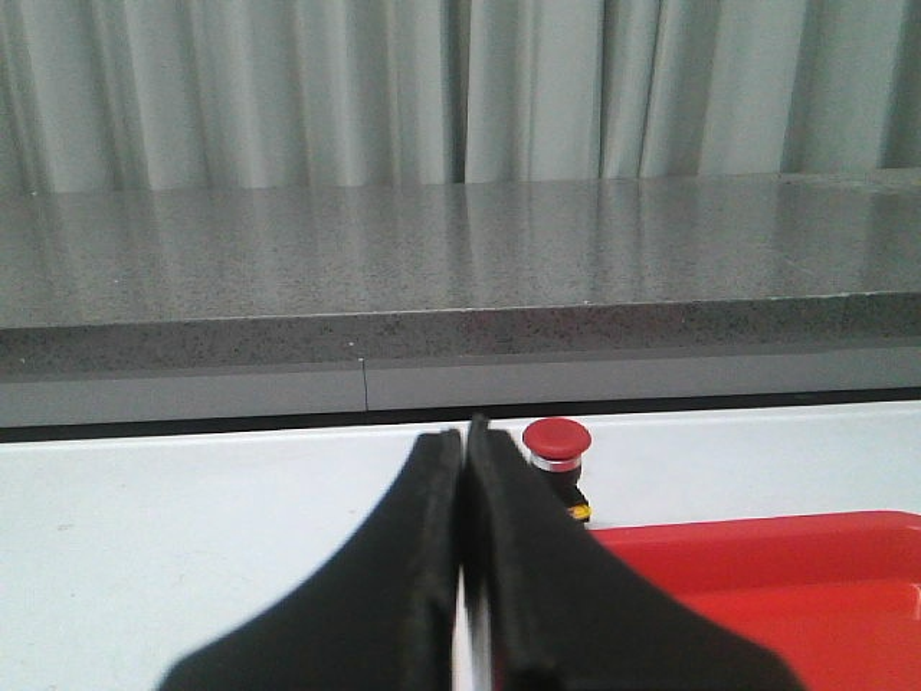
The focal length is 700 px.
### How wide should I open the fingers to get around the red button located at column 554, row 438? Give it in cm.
3.8

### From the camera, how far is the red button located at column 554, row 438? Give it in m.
0.399

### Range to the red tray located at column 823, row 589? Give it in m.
0.383

